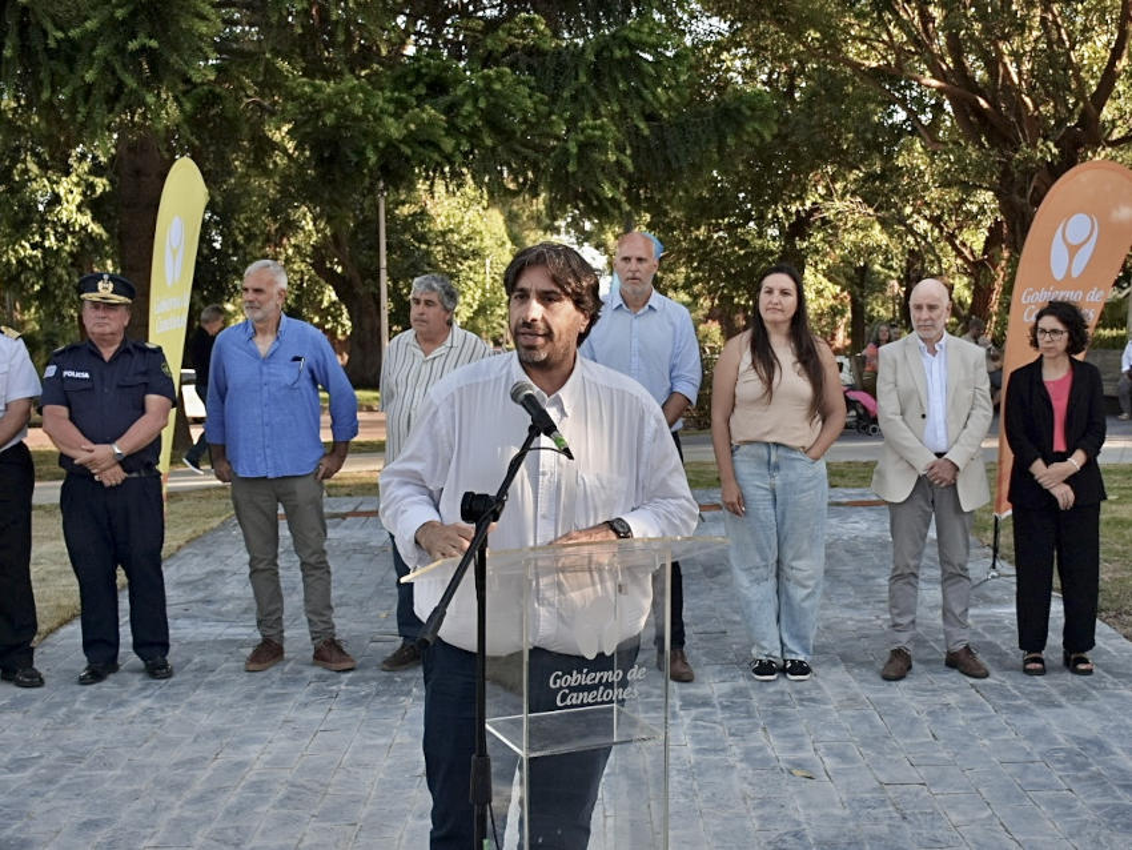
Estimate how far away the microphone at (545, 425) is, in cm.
286.3
